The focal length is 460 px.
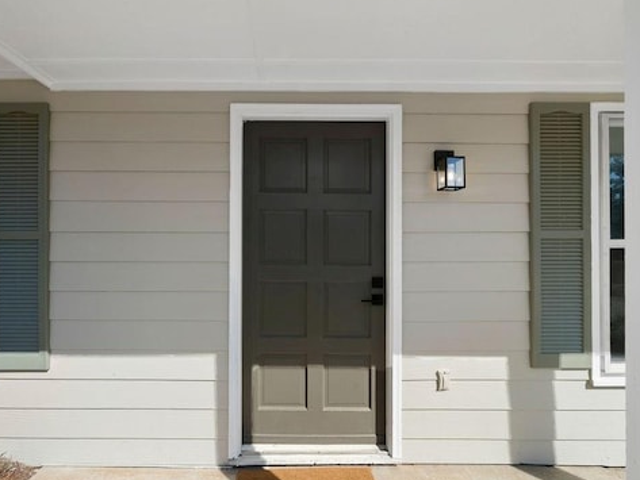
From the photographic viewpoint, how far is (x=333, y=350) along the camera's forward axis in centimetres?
284

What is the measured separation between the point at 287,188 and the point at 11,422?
217cm

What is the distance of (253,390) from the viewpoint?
2803 millimetres

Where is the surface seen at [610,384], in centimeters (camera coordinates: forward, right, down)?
(288, 173, 87)

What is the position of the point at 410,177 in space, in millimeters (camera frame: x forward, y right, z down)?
(2813, 537, -373)

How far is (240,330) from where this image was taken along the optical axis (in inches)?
107

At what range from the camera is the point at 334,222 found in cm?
285

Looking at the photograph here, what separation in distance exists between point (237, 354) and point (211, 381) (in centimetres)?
22

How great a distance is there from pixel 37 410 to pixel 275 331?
1.49m

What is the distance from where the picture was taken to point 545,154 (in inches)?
113

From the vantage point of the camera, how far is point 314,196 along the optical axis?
2844mm

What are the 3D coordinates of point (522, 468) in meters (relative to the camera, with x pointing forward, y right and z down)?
(2.81, 1.20, 1.36)

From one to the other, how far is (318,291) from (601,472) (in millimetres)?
1964

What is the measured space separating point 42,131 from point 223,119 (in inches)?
42.4

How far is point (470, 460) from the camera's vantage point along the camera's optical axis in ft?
9.20

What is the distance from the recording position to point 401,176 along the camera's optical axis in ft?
9.18

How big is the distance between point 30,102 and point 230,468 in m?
2.48

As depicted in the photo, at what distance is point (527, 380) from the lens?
286cm
